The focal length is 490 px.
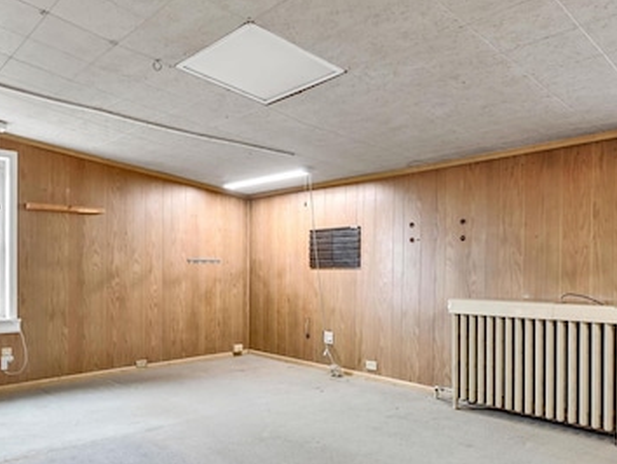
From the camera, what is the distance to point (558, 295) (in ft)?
13.3

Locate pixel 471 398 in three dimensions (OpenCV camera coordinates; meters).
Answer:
(1.36, 1.42, 4.12)

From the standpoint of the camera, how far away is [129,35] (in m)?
2.60

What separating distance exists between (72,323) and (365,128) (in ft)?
11.6

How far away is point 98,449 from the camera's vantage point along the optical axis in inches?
116

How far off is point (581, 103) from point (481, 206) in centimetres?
140

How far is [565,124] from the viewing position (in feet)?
12.2

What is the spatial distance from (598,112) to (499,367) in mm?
1983

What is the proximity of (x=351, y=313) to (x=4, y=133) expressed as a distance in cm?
399

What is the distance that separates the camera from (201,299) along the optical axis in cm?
616

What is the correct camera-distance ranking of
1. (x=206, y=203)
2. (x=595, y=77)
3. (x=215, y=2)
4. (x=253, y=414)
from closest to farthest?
1. (x=215, y=2)
2. (x=595, y=77)
3. (x=253, y=414)
4. (x=206, y=203)

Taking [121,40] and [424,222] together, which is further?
[424,222]

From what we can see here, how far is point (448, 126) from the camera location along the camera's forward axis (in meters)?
3.79

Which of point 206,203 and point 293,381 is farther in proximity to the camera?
point 206,203

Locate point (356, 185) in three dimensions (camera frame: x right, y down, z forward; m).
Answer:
(0.51, -0.49, 5.60)

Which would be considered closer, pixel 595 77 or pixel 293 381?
pixel 595 77

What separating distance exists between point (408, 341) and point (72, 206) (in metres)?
3.76

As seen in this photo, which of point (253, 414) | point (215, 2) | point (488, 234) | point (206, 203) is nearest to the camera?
point (215, 2)

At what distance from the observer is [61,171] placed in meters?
4.92

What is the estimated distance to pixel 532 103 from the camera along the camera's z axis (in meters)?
3.32

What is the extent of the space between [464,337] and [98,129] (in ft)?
12.0

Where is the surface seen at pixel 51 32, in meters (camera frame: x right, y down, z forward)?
(-1.39, -1.06, 2.59)

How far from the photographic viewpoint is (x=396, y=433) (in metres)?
3.45
